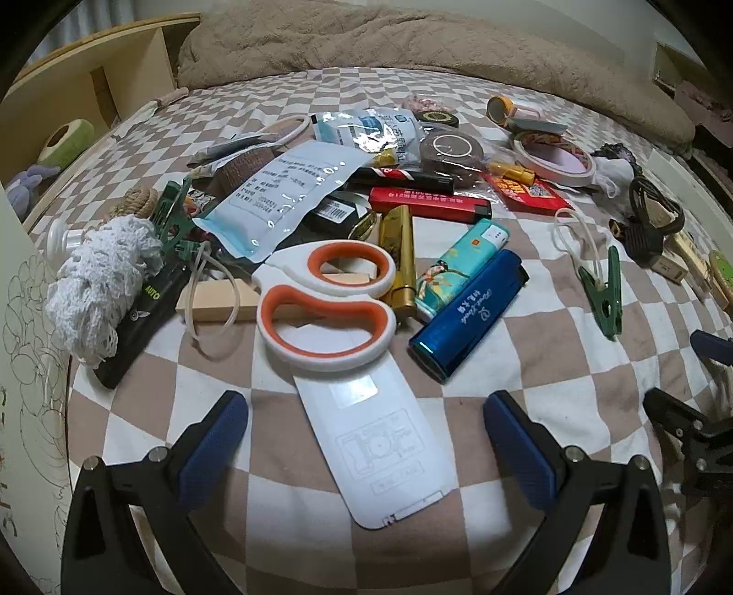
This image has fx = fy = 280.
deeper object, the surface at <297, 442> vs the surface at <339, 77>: surface at <339, 77>
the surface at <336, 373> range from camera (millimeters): 105
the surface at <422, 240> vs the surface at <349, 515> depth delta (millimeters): 78
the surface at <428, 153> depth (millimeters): 178
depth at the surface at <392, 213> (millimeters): 157
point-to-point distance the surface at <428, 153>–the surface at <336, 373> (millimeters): 168
